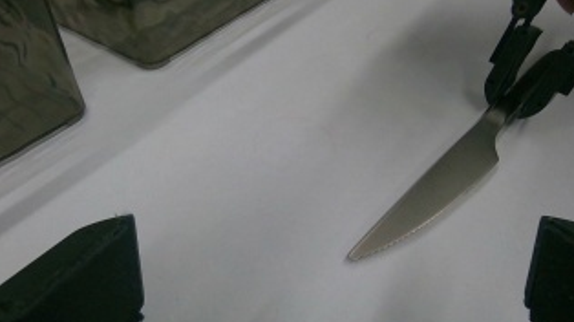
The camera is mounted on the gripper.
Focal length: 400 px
I need the actual distance from the blade @ (468, 161) to the knife @ (520, 97), not the on-screen one.
Options: 52 mm | 79 mm | 119 mm
52 mm
Does the blade @ (468, 161) stretch wider than 40 mm?
Options: No | Yes
No
Compute the depth of the blade @ (468, 161) in camera coordinates.
Options: 366 mm | 104 mm | 195 mm
195 mm
Estimate the camera's range to the knife @ (520, 97).
Options: 64 mm | 210 mm | 116 mm
210 mm
